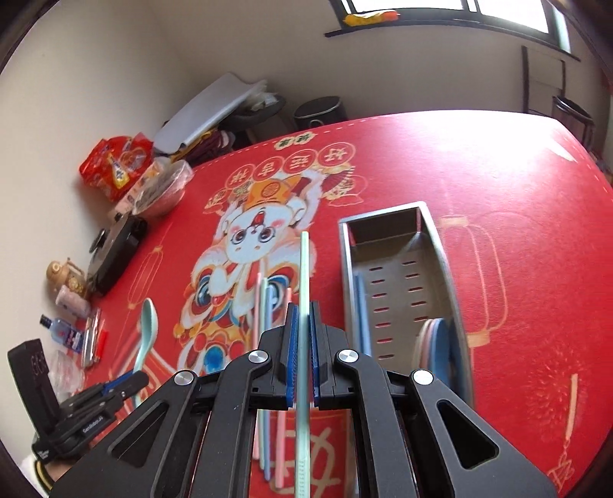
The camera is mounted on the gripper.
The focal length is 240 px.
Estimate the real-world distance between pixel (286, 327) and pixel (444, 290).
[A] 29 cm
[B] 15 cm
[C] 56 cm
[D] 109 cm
B

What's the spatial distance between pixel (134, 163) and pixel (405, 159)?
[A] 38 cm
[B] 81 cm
B

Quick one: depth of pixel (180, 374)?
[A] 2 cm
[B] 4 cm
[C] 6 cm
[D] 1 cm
C

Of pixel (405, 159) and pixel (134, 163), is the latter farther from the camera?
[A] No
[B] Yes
B

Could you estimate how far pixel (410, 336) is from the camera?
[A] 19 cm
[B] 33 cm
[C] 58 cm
A

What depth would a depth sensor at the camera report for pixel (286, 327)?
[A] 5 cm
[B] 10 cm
B

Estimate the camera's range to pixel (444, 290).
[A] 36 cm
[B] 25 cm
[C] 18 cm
C

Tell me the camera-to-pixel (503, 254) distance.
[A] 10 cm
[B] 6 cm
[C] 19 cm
C

